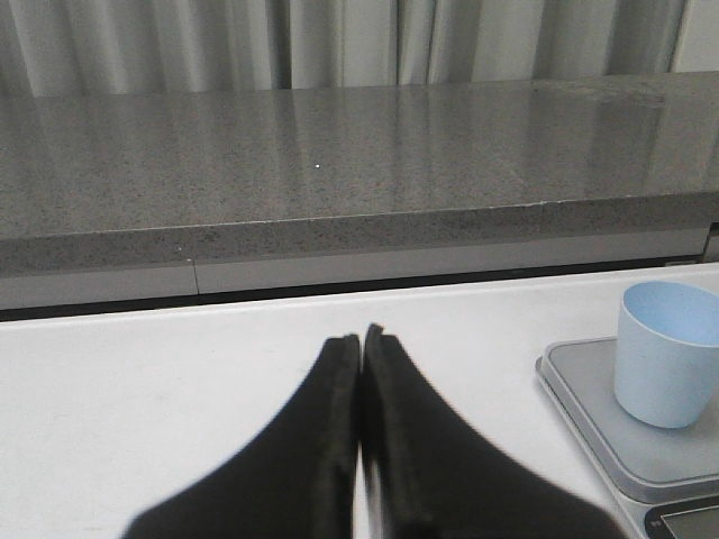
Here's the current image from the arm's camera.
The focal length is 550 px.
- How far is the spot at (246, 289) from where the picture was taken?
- 60.3 cm
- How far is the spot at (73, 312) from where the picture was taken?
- 59.0 cm
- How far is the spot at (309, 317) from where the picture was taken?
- 57.4 cm
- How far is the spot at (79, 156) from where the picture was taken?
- 74.2 cm
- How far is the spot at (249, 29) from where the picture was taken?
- 103.8 cm
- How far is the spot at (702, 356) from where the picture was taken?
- 34.1 cm
